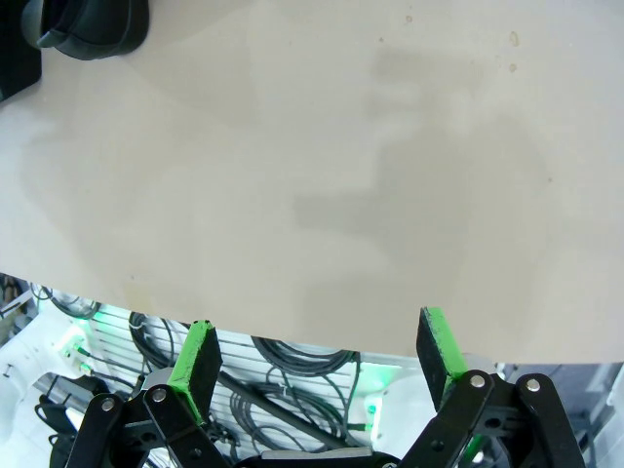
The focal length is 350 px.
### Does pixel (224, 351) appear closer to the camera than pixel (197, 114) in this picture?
nope

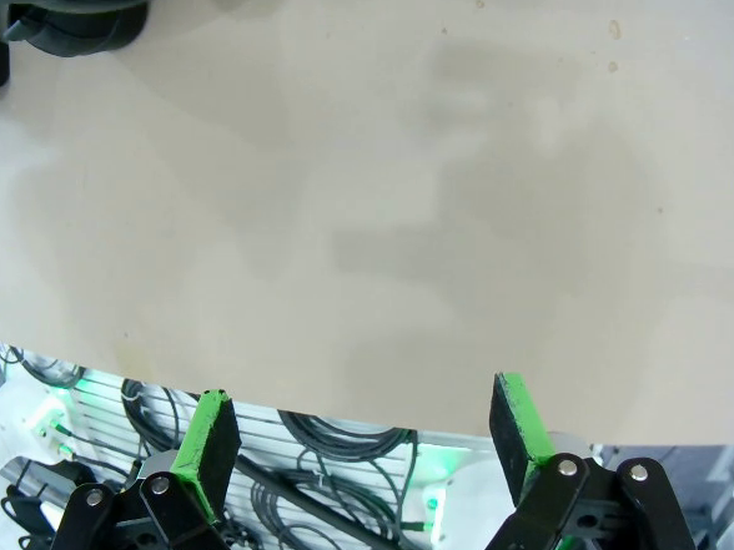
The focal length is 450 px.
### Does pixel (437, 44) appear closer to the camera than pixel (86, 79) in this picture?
yep

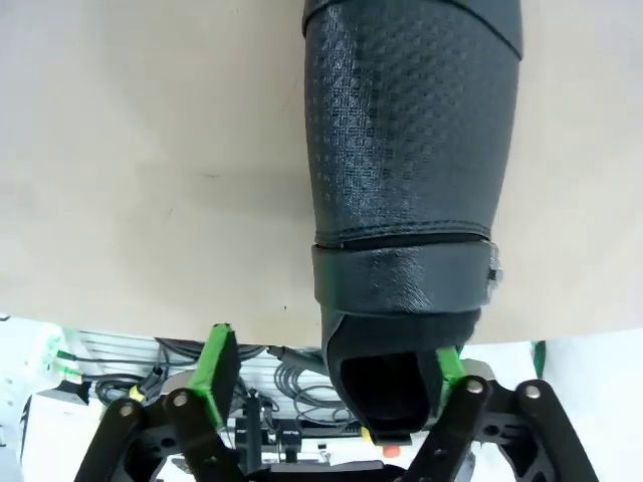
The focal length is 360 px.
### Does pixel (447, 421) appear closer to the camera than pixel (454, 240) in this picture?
yep

